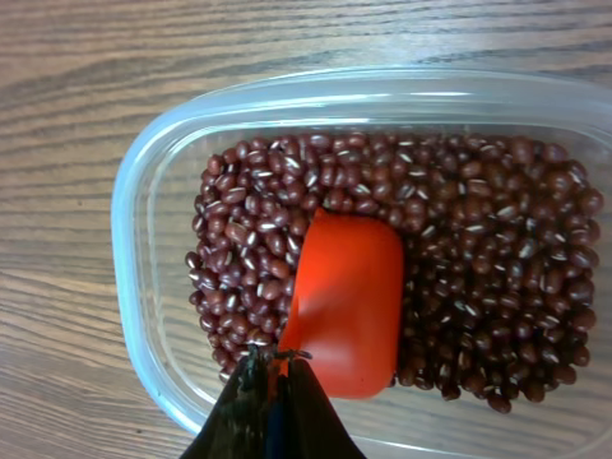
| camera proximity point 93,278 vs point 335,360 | Point 335,360 |
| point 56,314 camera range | 24.0 cm |
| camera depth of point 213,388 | 22.4 cm |
